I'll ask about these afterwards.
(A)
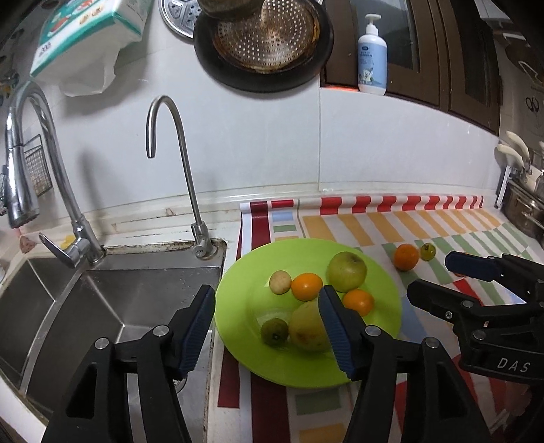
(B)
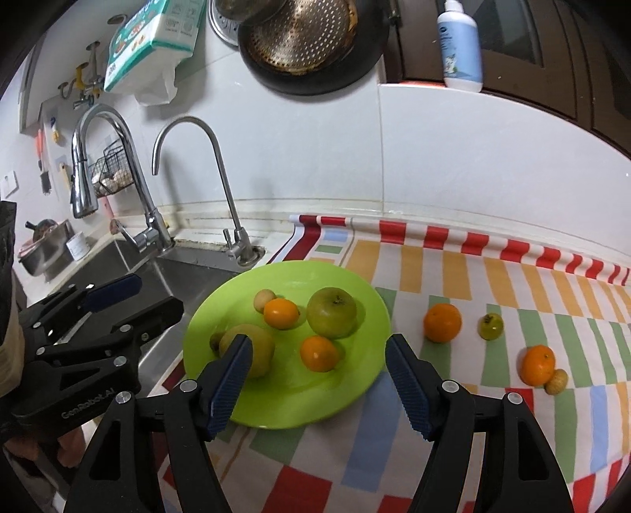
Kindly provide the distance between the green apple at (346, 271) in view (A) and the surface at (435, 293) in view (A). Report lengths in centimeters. Measured point to point, the green apple at (346, 271) in view (A) and the surface at (435, 293) in view (A) are 13.3 cm apart.
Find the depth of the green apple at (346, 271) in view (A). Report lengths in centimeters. The green apple at (346, 271) in view (A) sits 22.9 cm from the camera.
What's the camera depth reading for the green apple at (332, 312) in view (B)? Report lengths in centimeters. The photo places the green apple at (332, 312) in view (B) at a depth of 21.6 cm.
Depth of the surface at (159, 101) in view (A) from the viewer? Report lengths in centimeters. The camera sees the surface at (159, 101) in view (A) at a depth of 16.9 cm.
